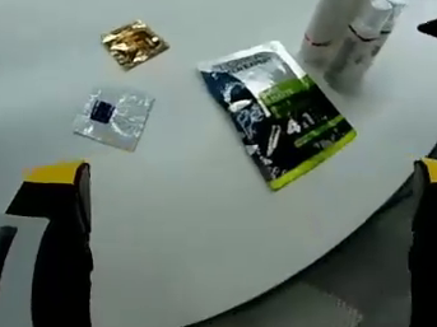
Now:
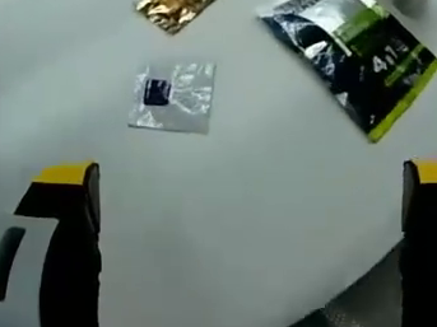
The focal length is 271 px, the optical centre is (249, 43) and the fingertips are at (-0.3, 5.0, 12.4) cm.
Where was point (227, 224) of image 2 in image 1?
[133, 227]
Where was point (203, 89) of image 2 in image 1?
[139, 118]
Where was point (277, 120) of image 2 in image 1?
[192, 155]
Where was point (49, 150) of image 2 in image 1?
[5, 135]
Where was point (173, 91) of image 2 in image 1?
[115, 114]
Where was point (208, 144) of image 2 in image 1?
[131, 161]
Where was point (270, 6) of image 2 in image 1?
[210, 64]
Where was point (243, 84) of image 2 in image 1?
[172, 121]
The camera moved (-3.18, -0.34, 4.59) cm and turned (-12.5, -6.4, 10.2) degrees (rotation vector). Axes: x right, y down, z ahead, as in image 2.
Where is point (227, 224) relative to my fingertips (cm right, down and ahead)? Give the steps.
In image 1: (133, 227)
Lens distortion: too large to triangulate
Depth by eye ≈ 15.1 cm
Right of the camera ≈ -1.5 cm
Down from the camera ≈ 12.2 cm
Offset = (right, down, depth) - fingertips = (-1.5, 12.2, 15.1) - (-0.3, 5.0, 12.4) = (-1.2, 7.2, 2.7) cm
Would closing now pinch that exact spot? no
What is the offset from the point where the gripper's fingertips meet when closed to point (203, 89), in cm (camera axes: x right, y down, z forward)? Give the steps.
In image 1: (139, 118)
Lens distortion: too large to triangulate
Depth by eye ≈ 21.2 cm
Right of the camera = (x - centre x) · depth / focal length = (203 - 249) · 21.2 / 271 = -3.6 cm
Down from the camera = (y - centre y) · depth / focal length = (89 - 43) · 21.2 / 271 = 3.6 cm
Offset = (right, down, depth) - fingertips = (-3.6, 3.6, 21.2) - (-0.3, 5.0, 12.4) = (-3.3, -1.4, 8.8) cm
Would closing now pinch that exact spot? no
